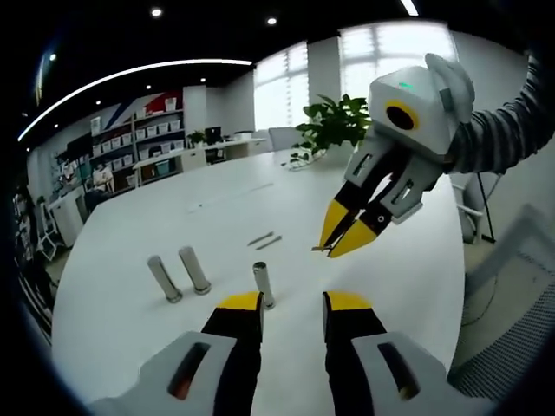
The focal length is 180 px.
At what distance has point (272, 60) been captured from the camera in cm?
305.4

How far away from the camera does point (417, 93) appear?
0.075m

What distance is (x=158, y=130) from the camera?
11.792 ft

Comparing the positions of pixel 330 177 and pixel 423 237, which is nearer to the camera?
pixel 423 237

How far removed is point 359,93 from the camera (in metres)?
2.137

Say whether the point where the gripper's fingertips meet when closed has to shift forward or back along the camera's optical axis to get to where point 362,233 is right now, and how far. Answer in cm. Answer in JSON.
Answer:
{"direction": "forward", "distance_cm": 3.2}

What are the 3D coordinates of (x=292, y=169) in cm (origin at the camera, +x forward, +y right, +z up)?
(79.1, 1.6, 18.8)

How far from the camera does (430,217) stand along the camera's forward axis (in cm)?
36.4

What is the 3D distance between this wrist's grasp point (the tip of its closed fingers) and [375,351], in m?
0.074

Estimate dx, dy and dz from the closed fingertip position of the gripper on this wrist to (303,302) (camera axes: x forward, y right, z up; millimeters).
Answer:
(82, 14, -48)

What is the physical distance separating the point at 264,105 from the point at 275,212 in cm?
413.7

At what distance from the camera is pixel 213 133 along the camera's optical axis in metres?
3.294

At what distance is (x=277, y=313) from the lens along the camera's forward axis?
0.185 metres

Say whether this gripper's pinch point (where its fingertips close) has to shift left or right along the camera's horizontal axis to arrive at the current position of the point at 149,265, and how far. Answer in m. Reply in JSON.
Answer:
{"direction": "left", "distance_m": 0.164}

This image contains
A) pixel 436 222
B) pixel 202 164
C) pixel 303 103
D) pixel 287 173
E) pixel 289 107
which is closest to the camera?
pixel 436 222

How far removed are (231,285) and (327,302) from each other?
169 millimetres

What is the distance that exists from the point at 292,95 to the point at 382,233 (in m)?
3.578

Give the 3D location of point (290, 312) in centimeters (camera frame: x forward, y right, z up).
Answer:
(18.6, 0.2, -11.3)

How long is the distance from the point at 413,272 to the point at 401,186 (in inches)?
6.57

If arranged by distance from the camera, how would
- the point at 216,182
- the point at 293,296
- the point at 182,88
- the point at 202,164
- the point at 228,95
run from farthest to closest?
1. the point at 228,95
2. the point at 182,88
3. the point at 202,164
4. the point at 216,182
5. the point at 293,296

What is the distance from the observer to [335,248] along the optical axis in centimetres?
16.1

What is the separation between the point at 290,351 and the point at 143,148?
538.4cm

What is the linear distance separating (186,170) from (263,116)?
2.303 metres

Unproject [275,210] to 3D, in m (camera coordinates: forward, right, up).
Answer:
(0.425, -0.032, 0.005)

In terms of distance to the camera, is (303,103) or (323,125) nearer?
(323,125)

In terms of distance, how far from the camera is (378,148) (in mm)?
149

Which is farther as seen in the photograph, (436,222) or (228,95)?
(228,95)
